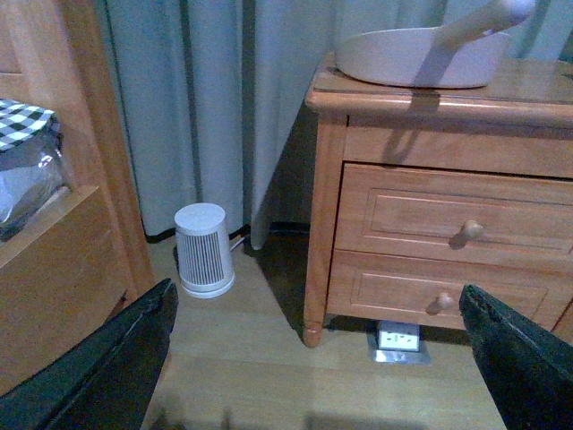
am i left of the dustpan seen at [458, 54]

Yes

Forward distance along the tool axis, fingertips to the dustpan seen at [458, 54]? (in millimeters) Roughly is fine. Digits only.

365

